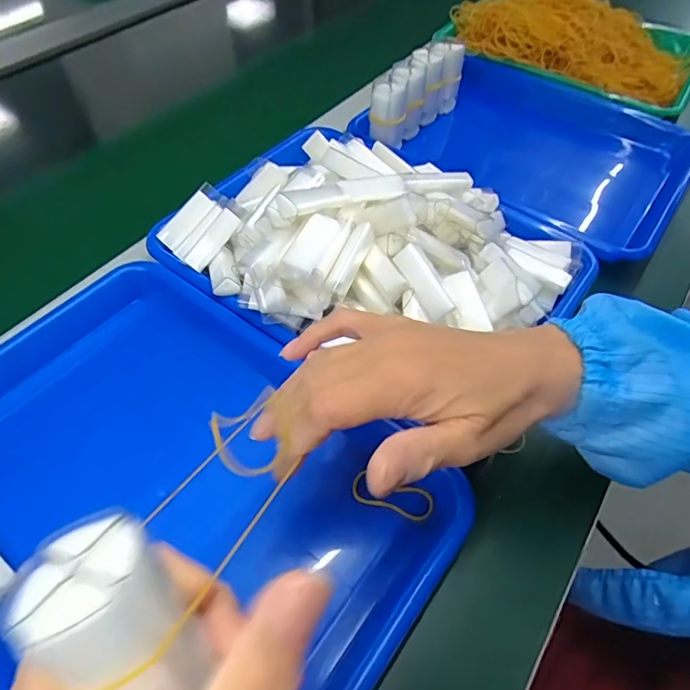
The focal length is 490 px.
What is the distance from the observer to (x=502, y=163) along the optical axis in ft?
1.94

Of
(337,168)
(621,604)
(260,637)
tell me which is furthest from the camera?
(337,168)

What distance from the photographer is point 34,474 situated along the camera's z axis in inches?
13.39

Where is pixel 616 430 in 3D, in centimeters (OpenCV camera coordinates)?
(13.9, 4.4, 25.2)

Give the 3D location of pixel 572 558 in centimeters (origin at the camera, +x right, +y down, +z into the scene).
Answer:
(15.8, 14.8, 33.9)

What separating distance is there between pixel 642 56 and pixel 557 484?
23.45 inches

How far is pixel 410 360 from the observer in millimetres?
232

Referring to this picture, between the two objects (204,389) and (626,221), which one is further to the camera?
(626,221)

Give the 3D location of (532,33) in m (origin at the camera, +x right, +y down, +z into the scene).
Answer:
(0.232, -0.385, 0.605)

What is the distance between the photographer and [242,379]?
37.4 centimetres

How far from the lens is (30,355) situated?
14.67 inches

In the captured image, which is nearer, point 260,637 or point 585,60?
point 260,637

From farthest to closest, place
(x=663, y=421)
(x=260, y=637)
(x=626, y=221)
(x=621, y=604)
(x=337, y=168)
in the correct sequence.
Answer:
(x=626, y=221) > (x=337, y=168) > (x=621, y=604) > (x=663, y=421) > (x=260, y=637)

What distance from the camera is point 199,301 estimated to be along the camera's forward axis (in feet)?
1.26

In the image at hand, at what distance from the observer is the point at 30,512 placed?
32.6cm

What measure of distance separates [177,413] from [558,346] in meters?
0.27

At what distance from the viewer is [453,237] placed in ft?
1.31

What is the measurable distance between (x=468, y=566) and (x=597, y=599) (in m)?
0.09

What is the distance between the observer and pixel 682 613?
0.25 m

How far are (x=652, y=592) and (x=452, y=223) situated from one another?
27.4cm

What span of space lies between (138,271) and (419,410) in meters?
0.28

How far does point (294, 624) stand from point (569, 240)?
0.40 metres

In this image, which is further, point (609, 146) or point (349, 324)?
point (609, 146)
